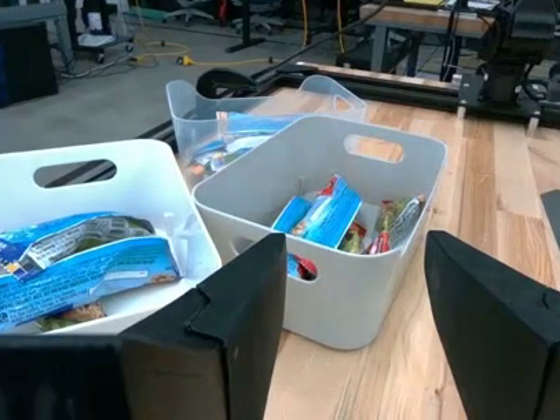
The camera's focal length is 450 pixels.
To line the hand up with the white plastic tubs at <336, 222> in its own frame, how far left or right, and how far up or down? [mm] right: 3 and down: 99
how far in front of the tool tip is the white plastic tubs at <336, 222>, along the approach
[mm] 223
